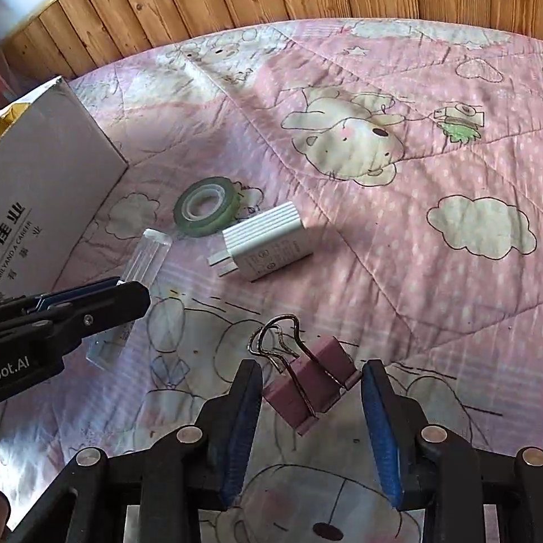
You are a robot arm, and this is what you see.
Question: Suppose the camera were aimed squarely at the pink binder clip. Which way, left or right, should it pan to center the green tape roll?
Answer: Left

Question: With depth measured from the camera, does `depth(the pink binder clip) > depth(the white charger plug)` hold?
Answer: No

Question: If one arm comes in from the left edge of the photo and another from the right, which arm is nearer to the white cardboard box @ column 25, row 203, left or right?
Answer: Left

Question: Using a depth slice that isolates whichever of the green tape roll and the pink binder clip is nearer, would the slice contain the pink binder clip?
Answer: Yes

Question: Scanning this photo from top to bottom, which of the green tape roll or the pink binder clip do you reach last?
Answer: The pink binder clip

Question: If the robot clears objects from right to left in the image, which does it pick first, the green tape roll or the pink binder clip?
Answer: The pink binder clip

